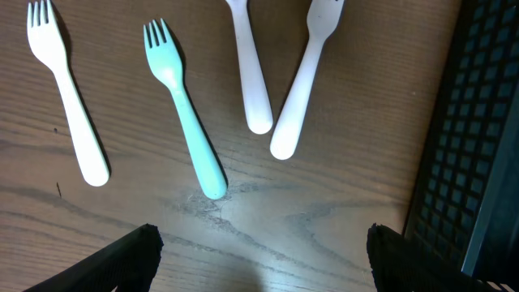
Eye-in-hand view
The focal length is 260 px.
### Give the horizontal offset in the image from the fingertips to the teal fork seen at <165, 61>. Tell me briefly.
8 centimetres to the left, approximately.

### Distance the end effector must still advance to come level with the teal fork seen at <165, 61>? Tell me briefly.
About 15 centimetres, forward only.

### my fingertips and the white fork seen at <45, 41>, less than 60 centimetres apart?
yes

### How far do the fingertips need to slide left or right to match up with the white handle seen at <287, 132>? Tell me briefly.
Approximately 2 centimetres to the right.

### The white handle seen at <287, 132> — how far ahead of the fingertips along the approach axis? Tell me briefly.
Around 14 centimetres forward.

### In the end effector's frame, what's the up/down move from the current aim to the teal fork seen at <165, 61>? Tell me briefly.
Jog 4 centimetres up.

